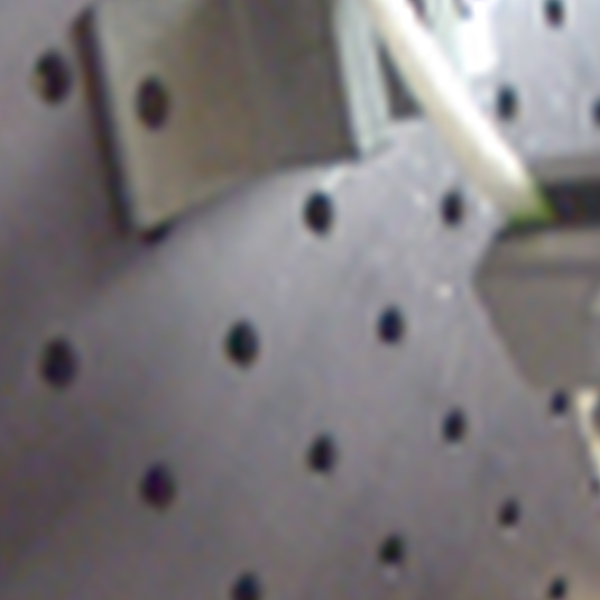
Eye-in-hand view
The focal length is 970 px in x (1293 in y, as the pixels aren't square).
Under 10 centimeters from the camera, the point at (300, 290)?
no
Can you tell me whether the point at (512, 586) or the fixture near (244, 60) is closer to the camera?
fixture near (244, 60)
Distance of the fixture near (244, 60) relative to the point at (300, 290) (centimetres)?
3.5
Is the point at (420, 567) nearer than 8 centimeters to the camera or not?
no
What's the distance to the point at (41, 78) from the camera position (centimetres)?
17.3
